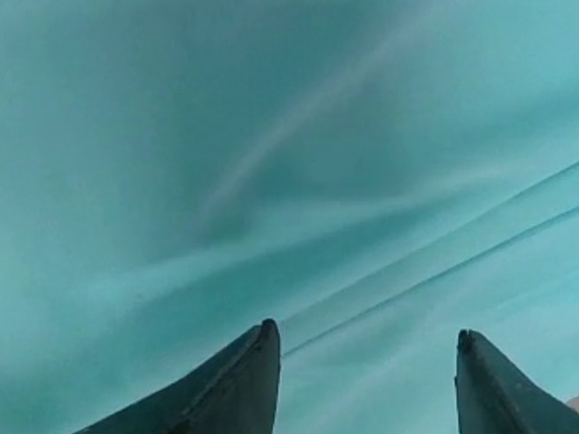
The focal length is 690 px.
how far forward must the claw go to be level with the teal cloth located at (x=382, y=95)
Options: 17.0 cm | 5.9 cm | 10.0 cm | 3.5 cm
5.9 cm
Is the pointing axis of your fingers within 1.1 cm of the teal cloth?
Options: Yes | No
No
